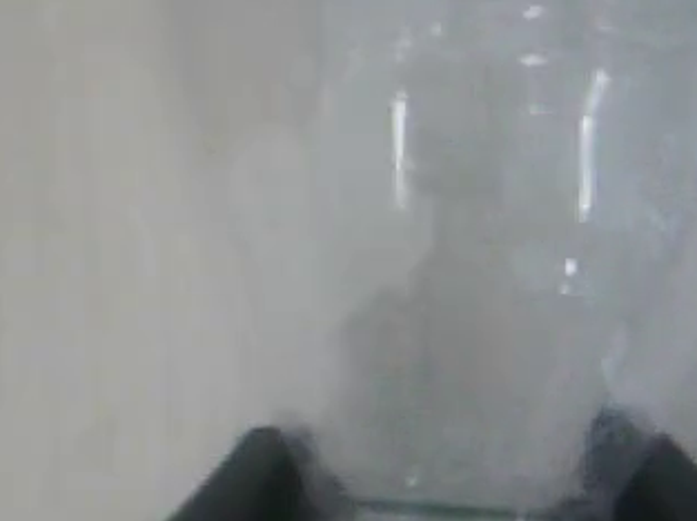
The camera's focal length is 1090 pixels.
The point at <315, 486> nearer to the lens than the point at <83, 386>?
(A) Yes
(B) No
(A) Yes
Tell which is farther away: the point at <575, 508> or the point at <43, 279>.
(A) the point at <43, 279>
(B) the point at <575, 508>
(A) the point at <43, 279>
How far away does the point at <23, 366> sit from the point where this was shot?
(A) 12.2 inches
(B) 6.2 inches
(C) 8.7 inches
(B) 6.2 inches
distance the point at <462, 7> and the point at <16, 5>
(A) 5.0 inches
(B) 9.9 inches
(C) 2.6 inches
(D) 1.3 inches
(C) 2.6 inches
What is the distance between the point at <83, 386> and the point at <23, 366>, measured point to point?
0.4 inches
How far is the point at <43, 279> away from the point at <315, 486>?
(A) 1.0 inches
(B) 0.5 inches
(C) 2.1 inches
(C) 2.1 inches
The point at <16, 5> — depth?
(A) 11.9 inches
(B) 6.4 inches
(B) 6.4 inches
